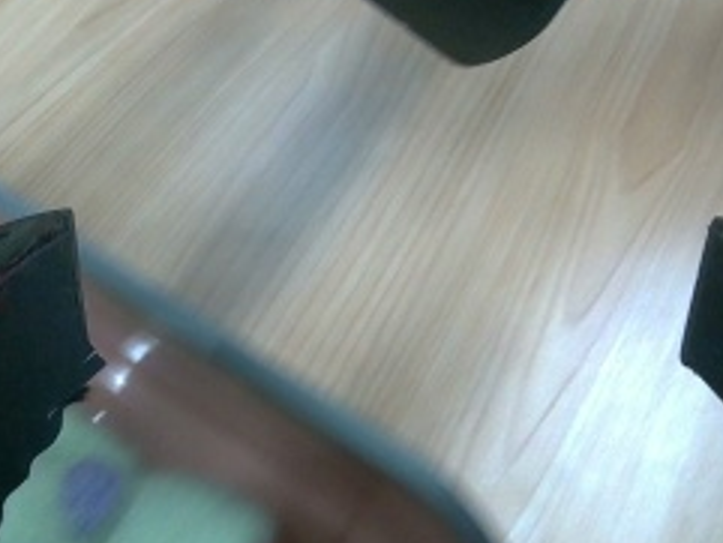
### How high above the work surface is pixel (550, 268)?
0 millimetres

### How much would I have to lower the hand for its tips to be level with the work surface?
103 millimetres

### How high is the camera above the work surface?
207 millimetres

